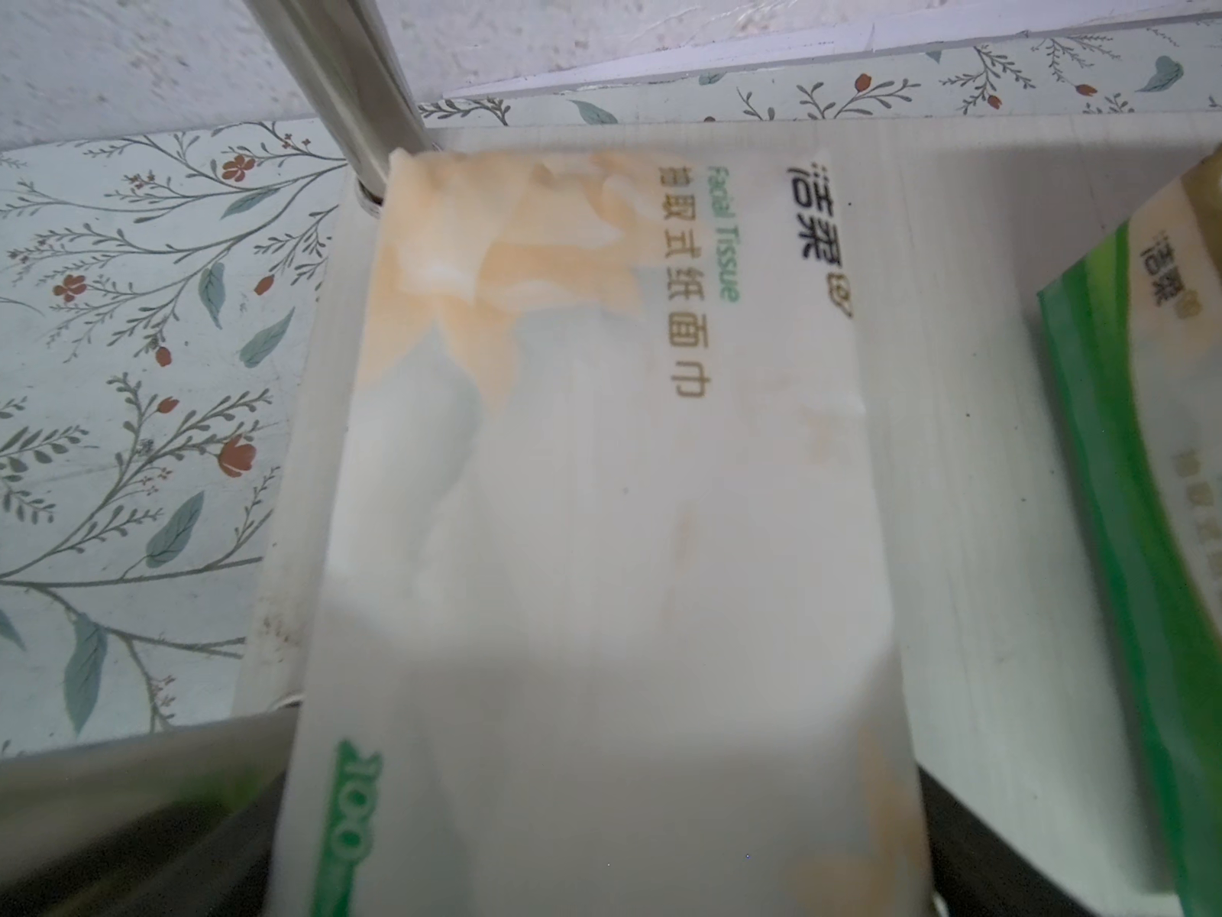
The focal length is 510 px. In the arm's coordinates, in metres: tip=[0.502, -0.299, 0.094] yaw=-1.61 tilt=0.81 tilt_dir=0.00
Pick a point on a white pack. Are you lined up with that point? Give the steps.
White pack: at (592, 476)
Going straight down, the gripper lands at: (627, 699)
Offset right in the picture ≈ -0.001 m
Offset up in the picture ≈ 0.037 m
Picture right, in the arm's axes = (cos(yaw), sin(yaw)) = (cos(-1.61), sin(-1.61)) = (-0.039, -0.999)
Picture up, in the arm's axes = (-sin(yaw), cos(yaw)) = (0.999, -0.039)
Move = offset right × picture right + offset up × picture up = -0.001 × (-0.039, -0.999) + 0.037 × (0.999, -0.039) = (0.037, 0.000) m
Goal = tip + move = (0.502, -0.299) + (0.037, 0.000) = (0.539, -0.299) m
Distance to move = √(0.037² + 0.000²) = 0.037 m
Lined up (within 0.02 m)? 0.037 ≥ 0.02, so no
